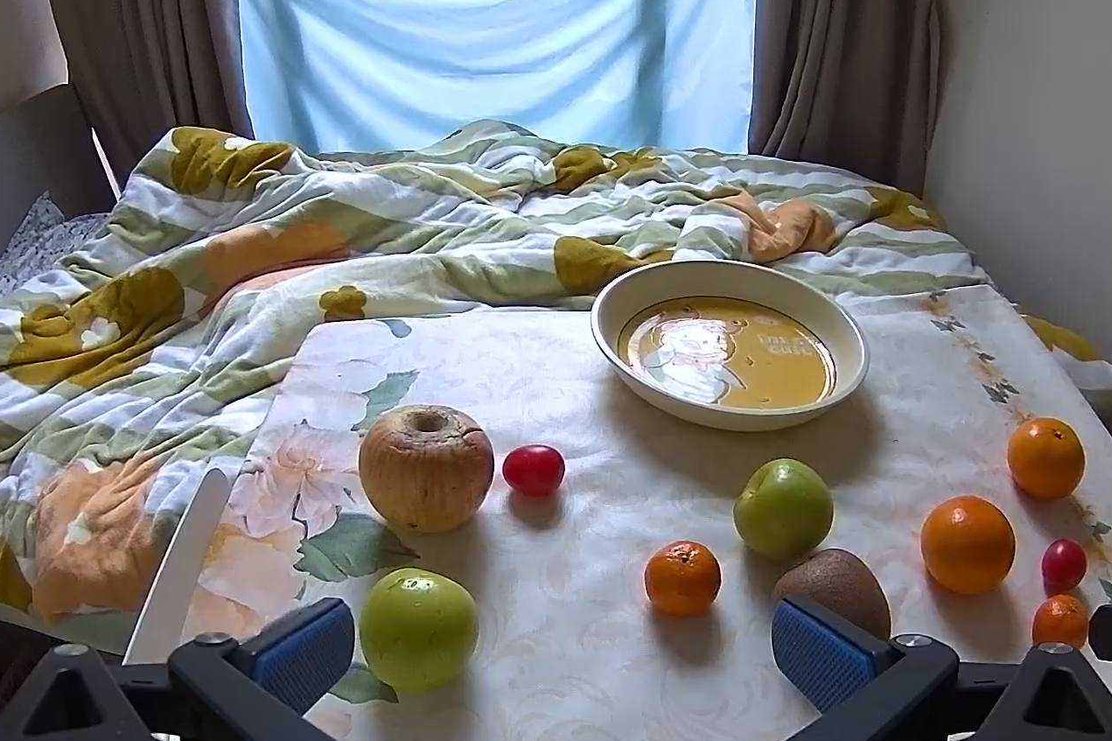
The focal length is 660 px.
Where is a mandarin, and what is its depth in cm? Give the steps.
Pixel: (681, 577)
Edge pixels: (643, 579), (721, 579)
Span in pixels = 721 − 643 = 78 px
Physical span ≈ 3.6 cm
Depth = focal length × physical span / span in pixels = 660 × 3.6 / 78 = 30.5 cm
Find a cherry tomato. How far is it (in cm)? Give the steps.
Pixel: (533, 470)
Edge pixels: (533, 443), (533, 499)
Span in pixels = 499 − 443 = 56 px
Physical span ≈ 3.0 cm
Depth = focal length × physical span / span in pixels = 660 × 3.0 / 56 = 35.4 cm
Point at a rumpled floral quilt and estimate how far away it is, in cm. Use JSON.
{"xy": [126, 334], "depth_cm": 82.2}
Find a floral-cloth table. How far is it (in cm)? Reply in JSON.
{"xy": [563, 413], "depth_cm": 41.3}
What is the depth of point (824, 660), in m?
0.112
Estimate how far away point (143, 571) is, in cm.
57.8
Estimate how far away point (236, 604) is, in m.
0.308
